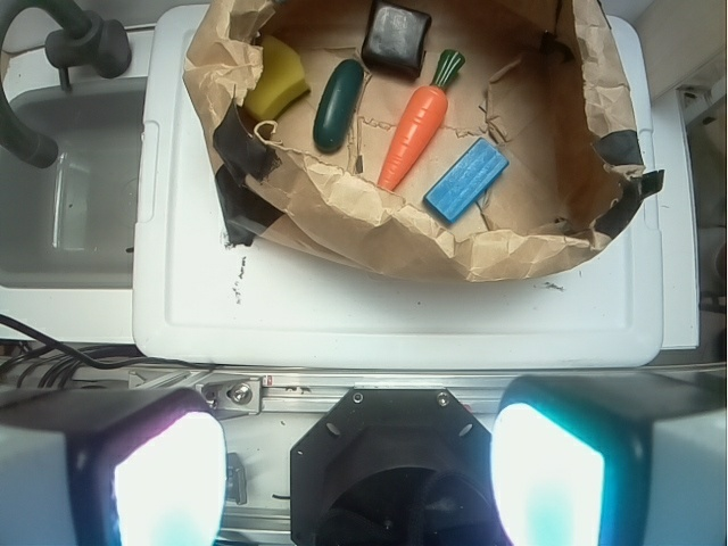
[request] Guess how far the carrot at (415, 137) is from the lens. Report lengths in cm.
[reply] 27.0
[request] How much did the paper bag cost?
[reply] I can't tell its price from a photo.
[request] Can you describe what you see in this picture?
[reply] An open brown paper bag holding several small colourful objects, including toy food, rests on a white plastic surface beside a grey sink.
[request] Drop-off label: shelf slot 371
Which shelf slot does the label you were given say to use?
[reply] Slot 371.
[request] What's the spatial distance between the carrot at (415, 137) and the blue block at (466, 182) in cm?
[reply] 5.0
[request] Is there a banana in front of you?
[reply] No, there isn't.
